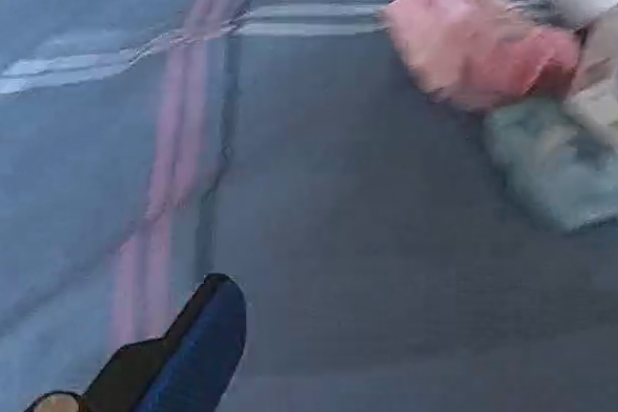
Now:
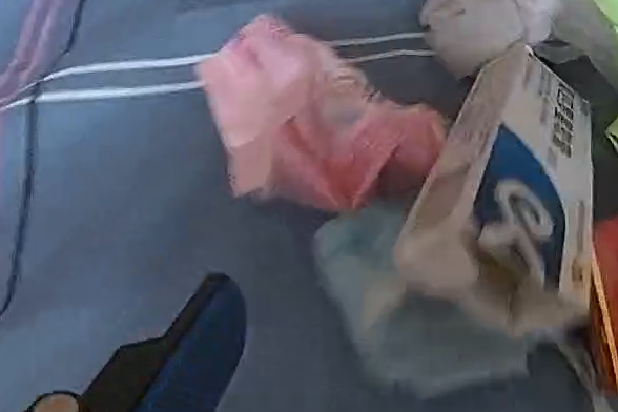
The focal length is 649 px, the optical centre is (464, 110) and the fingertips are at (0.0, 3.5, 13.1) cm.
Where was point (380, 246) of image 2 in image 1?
[539, 124]
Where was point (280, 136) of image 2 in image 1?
[456, 52]
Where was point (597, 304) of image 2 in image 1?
out of view
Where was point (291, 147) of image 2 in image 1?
[467, 59]
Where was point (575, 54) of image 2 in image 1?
out of view
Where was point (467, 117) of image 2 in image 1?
[597, 39]
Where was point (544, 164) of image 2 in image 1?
out of view
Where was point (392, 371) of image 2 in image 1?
[546, 209]
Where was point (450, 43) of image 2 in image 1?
[570, 4]
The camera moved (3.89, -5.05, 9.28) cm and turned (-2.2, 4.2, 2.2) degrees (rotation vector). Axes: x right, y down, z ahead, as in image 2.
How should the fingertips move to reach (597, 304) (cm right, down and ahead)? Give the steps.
Match in image 1: out of view, so can't triangulate
Depth by eye ≈ 18.9 cm
Right of the camera ≈ 4.1 cm
Down from the camera ≈ 5.9 cm
Offset = (right, down, depth) - fingertips = (4.1, 5.9, 18.9) - (0.0, 3.5, 13.1) = (4.1, 2.4, 5.8) cm
Between the fingers? no
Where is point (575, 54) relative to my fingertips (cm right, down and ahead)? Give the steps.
Match in image 1: out of view, so can't triangulate
Depth by eye ≈ 27.7 cm
Right of the camera = (x - centre x) * depth / focal length = (575 - 464) * 27.7 / 649 = 4.7 cm
Down from the camera = (y - centre y) * depth / focal length = (54 - 110) * 27.7 / 649 = -2.4 cm
Offset = (right, down, depth) - fingertips = (4.7, -2.4, 27.7) - (0.0, 3.5, 13.1) = (4.7, -5.9, 14.6) cm
Between the fingers? no
